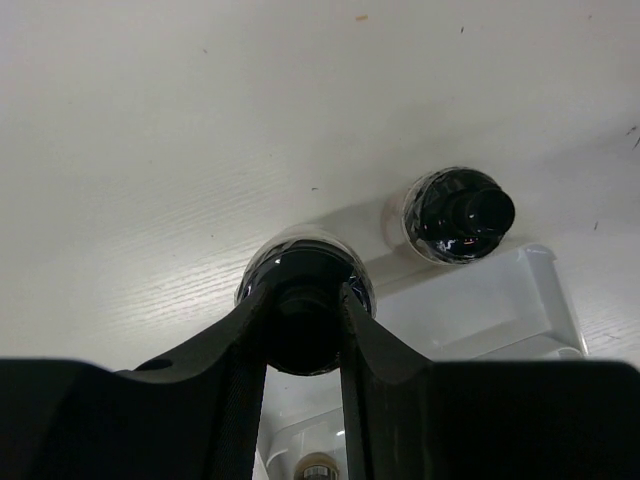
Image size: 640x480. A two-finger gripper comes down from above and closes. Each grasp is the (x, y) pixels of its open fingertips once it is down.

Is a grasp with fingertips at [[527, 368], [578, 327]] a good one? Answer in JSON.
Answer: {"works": true}

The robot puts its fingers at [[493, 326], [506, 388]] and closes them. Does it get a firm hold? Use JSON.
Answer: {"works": false, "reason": "slips"}

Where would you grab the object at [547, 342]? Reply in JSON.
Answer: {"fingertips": [[536, 372], [550, 318]]}

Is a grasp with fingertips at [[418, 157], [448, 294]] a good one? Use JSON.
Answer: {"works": false, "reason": "slips"}

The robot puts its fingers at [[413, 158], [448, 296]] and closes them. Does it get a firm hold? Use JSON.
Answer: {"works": false, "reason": "slips"}

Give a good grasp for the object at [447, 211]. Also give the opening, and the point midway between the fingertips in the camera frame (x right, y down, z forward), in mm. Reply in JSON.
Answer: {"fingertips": [[455, 150], [481, 290]], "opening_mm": 82, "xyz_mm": [85, -13, 226]}

